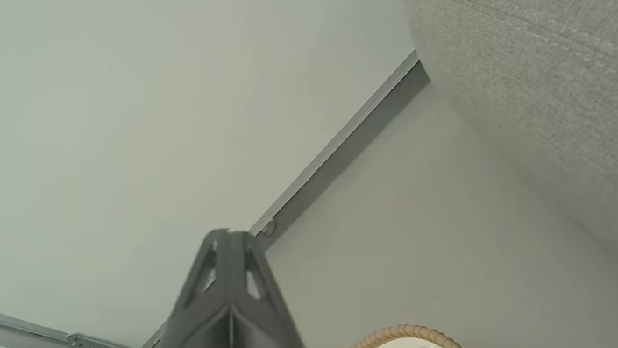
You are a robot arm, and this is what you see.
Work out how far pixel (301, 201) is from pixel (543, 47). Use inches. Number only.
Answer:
25.1
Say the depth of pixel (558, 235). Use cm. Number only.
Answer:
51.8
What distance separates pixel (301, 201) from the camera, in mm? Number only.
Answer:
856
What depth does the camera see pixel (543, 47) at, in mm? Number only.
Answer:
242
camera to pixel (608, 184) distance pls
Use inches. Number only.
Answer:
9.3
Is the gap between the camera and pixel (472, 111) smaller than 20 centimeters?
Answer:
no
